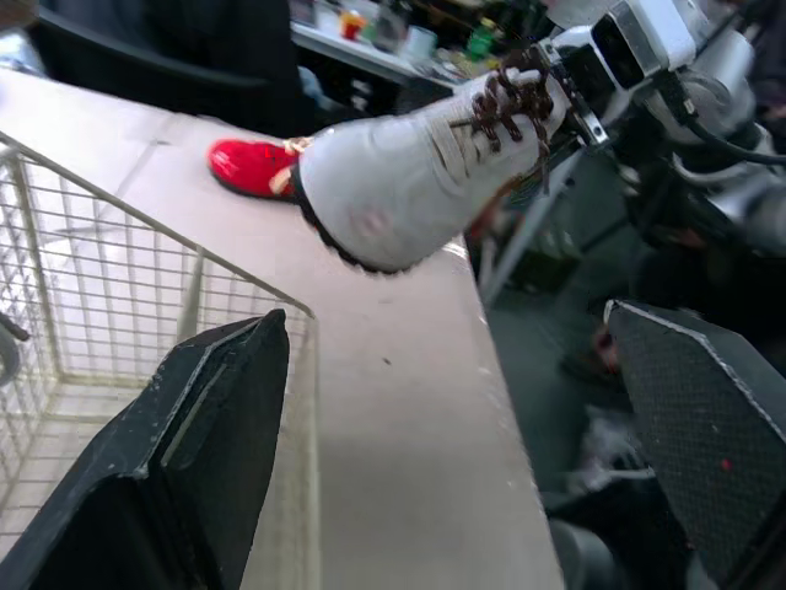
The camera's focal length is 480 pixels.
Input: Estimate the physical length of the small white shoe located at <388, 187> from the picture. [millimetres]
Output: I'd guess 125 mm.
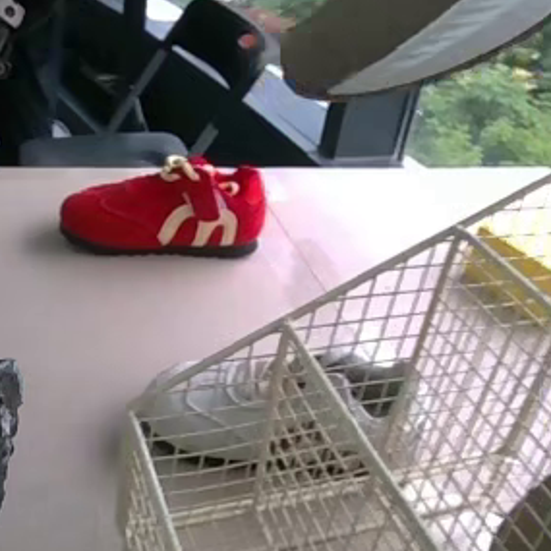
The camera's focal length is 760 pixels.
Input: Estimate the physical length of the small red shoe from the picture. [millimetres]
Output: I'd guess 160 mm.
